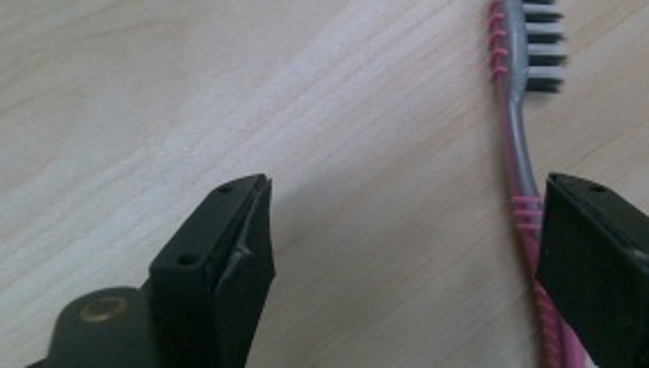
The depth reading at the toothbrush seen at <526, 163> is 130 millimetres.
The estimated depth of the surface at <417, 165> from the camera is 133 millimetres.
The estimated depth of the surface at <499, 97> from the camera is 133 millimetres.
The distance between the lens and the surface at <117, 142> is 129 millimetres.
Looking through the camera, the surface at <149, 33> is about 130 millimetres away.
